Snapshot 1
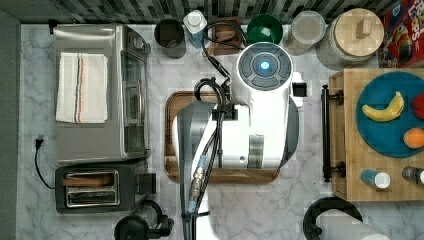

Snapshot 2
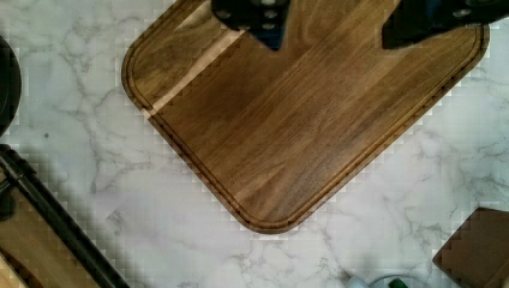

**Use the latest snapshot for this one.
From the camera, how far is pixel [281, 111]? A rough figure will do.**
45 centimeters.

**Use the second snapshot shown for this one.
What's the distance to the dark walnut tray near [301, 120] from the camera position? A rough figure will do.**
45 centimeters.

